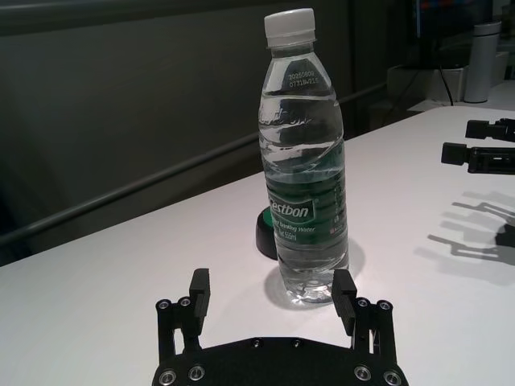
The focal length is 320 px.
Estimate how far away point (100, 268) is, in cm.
37.7
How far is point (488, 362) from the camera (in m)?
0.209
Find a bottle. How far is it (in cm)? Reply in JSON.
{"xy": [301, 125], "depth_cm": 20.4}
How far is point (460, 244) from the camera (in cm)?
31.3
